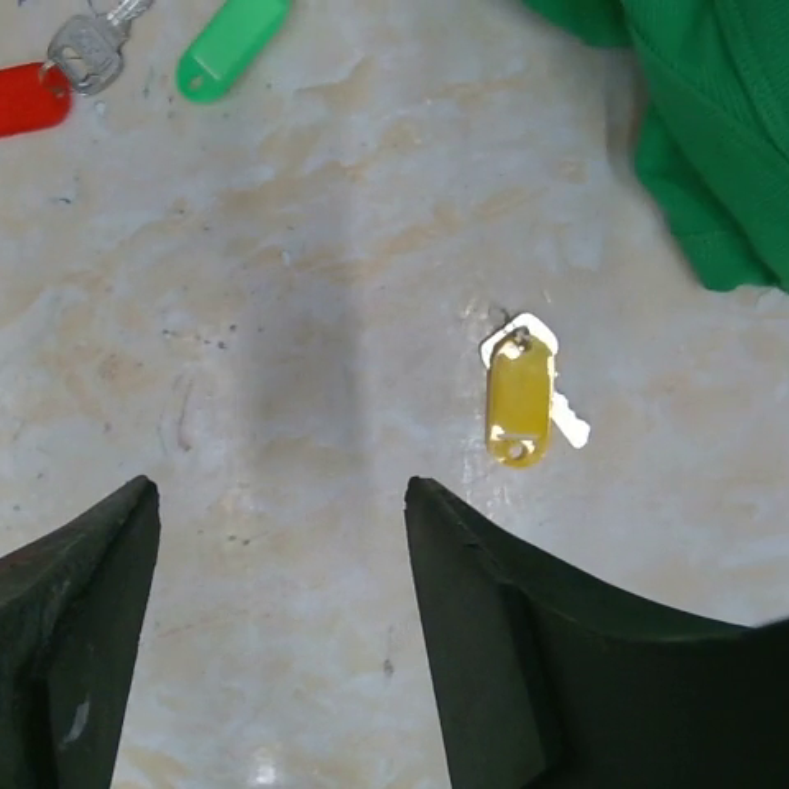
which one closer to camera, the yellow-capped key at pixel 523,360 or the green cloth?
the green cloth
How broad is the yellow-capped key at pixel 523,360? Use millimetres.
~22mm
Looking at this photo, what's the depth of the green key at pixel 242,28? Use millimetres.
~213mm
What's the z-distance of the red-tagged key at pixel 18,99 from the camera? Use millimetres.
~226mm
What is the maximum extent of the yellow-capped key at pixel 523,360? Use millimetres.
~50mm
